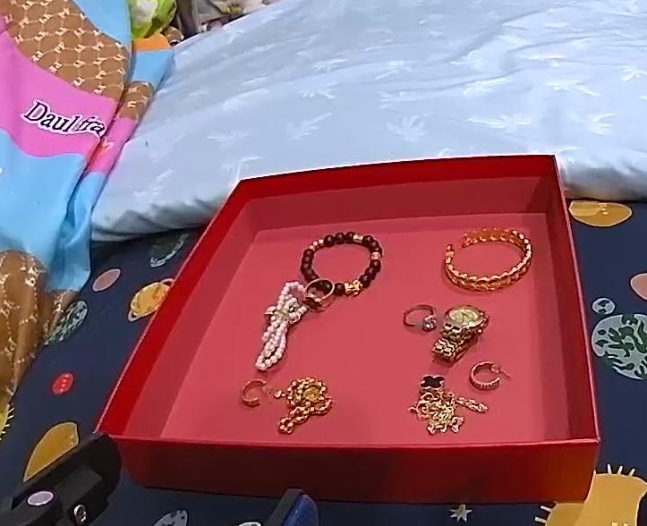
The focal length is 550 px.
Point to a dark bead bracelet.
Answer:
(342, 266)

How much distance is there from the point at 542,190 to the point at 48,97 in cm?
57.1

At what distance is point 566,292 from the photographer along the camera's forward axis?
282 mm

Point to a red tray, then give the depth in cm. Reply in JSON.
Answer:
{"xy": [349, 470], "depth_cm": 22.4}

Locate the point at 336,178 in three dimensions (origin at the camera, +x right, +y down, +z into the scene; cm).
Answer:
(0.8, -6.3, 41.4)

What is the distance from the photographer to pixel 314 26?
0.86 meters

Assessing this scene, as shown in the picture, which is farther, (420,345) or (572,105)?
(572,105)

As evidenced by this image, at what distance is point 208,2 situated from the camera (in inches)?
44.38

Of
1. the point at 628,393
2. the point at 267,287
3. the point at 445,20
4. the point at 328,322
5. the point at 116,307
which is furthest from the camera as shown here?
the point at 445,20

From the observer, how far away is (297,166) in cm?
45.8

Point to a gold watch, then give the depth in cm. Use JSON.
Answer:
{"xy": [461, 331], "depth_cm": 29.4}

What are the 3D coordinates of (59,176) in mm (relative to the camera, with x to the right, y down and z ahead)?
(-270, -94, 512)

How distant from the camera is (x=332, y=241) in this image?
41.3cm

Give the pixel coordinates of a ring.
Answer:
(418,318)

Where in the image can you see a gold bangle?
[487, 261]

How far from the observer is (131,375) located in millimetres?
295

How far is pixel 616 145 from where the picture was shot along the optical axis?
1.265ft

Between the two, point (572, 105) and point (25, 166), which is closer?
point (572, 105)

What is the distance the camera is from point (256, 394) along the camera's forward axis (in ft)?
1.04

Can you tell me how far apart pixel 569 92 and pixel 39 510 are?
523 mm

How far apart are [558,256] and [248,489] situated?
224 mm

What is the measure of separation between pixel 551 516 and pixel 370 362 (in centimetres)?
13.7

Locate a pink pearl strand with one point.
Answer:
[279, 331]
